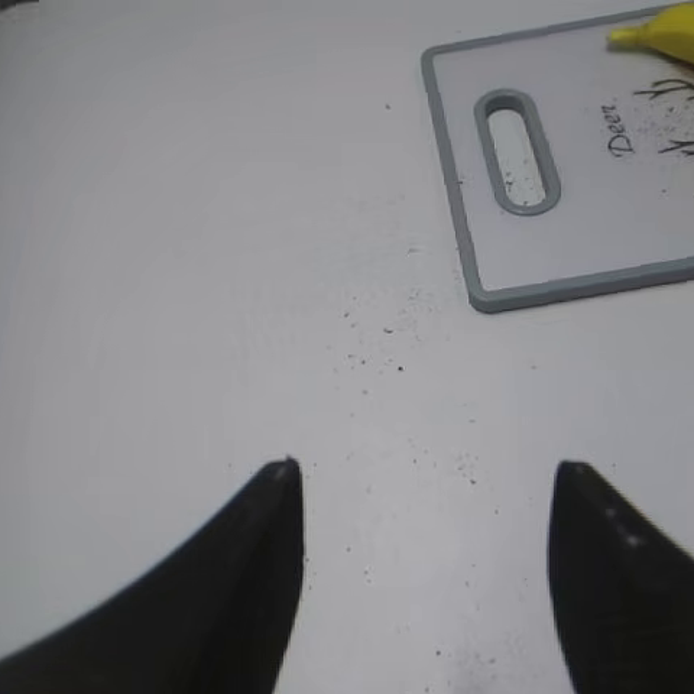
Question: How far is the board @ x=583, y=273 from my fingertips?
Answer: ~299 millimeters

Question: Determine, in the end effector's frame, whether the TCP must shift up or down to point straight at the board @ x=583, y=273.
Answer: down

